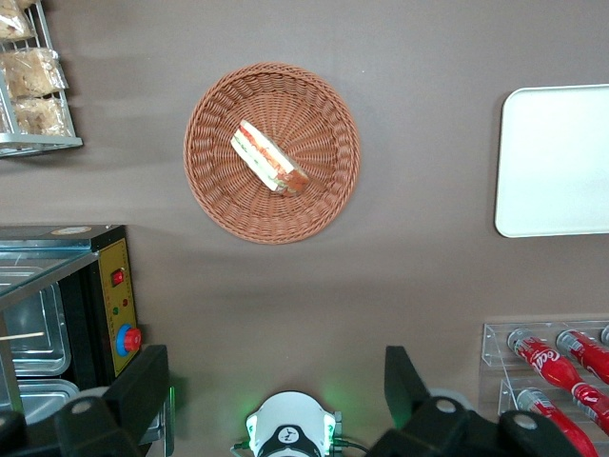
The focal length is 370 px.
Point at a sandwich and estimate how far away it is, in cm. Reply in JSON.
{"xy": [270, 159], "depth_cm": 55.8}
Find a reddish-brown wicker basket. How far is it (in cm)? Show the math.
Location: (219, 200)
Edges: (208, 90), (335, 217)
Span in pixels = √((335 − 208)² + (217 − 90)²) = 180 px
True span ≈ 29.0 cm
Distance from the camera = focal length × true span ÷ span in pixels = 370 × 29.0 ÷ 180 = 59.6 cm
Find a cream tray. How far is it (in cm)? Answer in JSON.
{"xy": [560, 162], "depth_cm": 66.4}
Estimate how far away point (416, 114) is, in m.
0.647
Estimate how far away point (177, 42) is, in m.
0.619
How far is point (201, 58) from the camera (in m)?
0.625
